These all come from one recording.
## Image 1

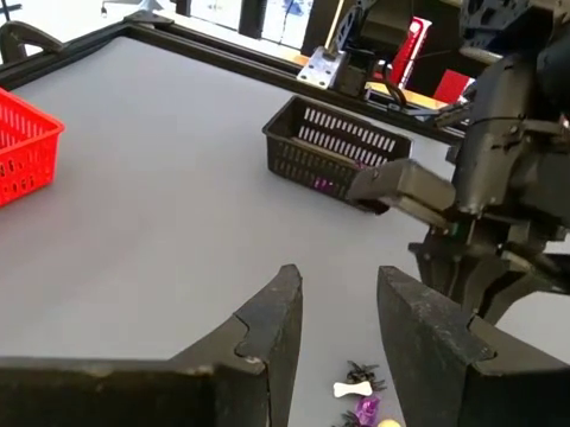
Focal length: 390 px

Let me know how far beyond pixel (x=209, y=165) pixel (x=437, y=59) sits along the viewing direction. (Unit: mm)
464 mm
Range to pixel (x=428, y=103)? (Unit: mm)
685 mm
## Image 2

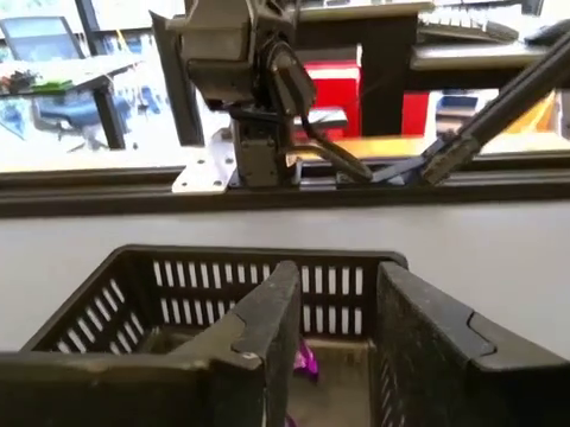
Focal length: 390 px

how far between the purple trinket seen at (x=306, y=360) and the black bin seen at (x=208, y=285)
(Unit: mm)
65 mm
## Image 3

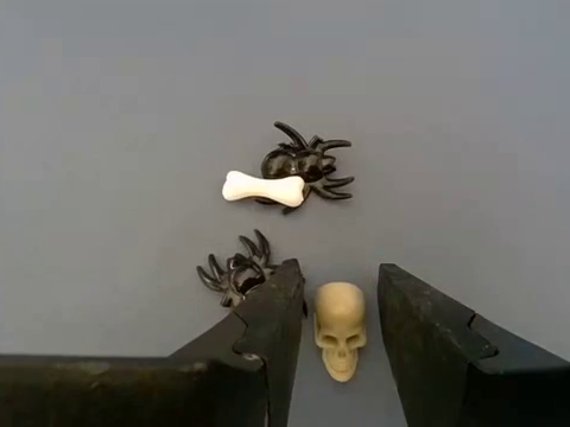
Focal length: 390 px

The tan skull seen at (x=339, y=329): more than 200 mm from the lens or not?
no
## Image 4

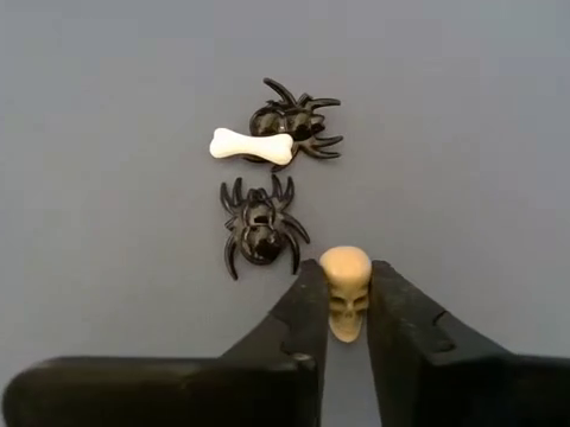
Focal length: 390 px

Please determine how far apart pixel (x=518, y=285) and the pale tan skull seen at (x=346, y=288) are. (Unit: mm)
54 mm
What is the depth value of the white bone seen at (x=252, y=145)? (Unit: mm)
115 mm
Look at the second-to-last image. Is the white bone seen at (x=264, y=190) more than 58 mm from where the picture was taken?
yes
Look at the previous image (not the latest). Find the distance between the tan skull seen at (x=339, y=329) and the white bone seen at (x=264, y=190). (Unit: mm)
46 mm
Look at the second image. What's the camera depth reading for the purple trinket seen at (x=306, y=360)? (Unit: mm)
192 mm
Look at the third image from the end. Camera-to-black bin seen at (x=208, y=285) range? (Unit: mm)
209 mm
